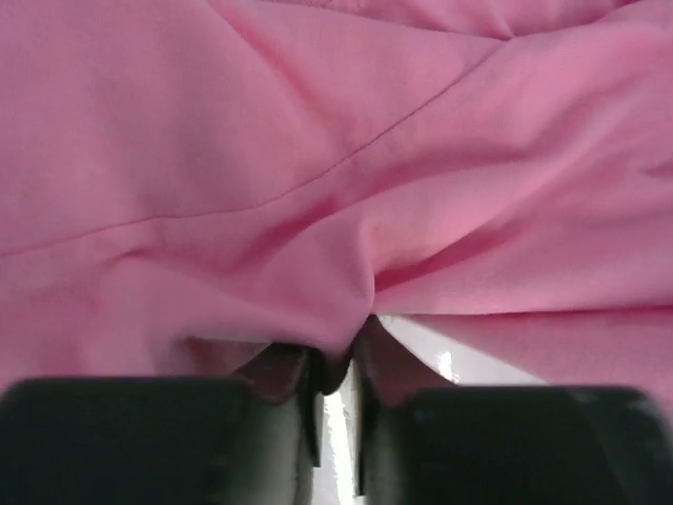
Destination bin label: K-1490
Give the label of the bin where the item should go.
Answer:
The item should go in the bin labelled K-1490.
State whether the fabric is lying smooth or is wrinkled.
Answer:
Wrinkled, with loose folds
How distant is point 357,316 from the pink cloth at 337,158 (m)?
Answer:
0.049 m
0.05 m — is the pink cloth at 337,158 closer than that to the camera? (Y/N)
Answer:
N
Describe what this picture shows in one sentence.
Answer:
A dark two-fingered gripper is pinching the edge of a pink piece of fabric with a visible seam, above a shiny white surface.
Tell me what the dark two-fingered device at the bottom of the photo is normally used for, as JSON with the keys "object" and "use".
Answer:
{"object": "gripper", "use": "grasping and holding objects"}
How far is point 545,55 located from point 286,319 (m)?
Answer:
0.115 m
